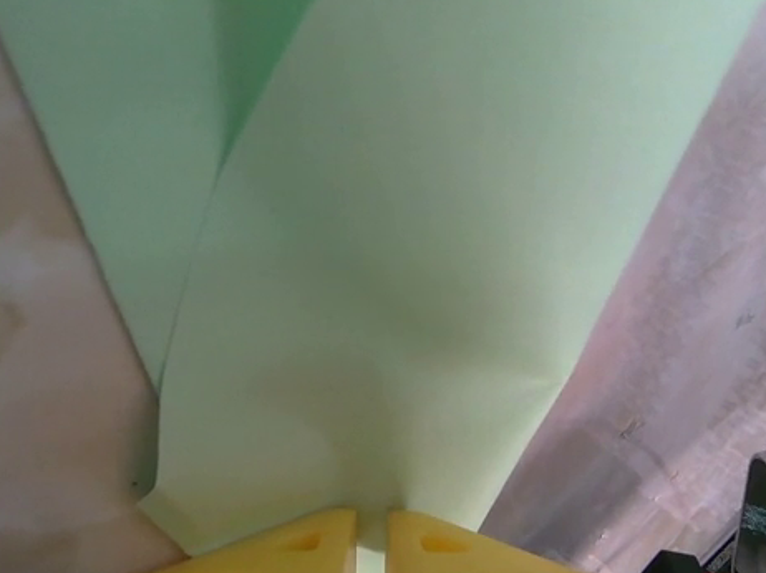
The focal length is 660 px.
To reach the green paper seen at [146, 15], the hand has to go left.
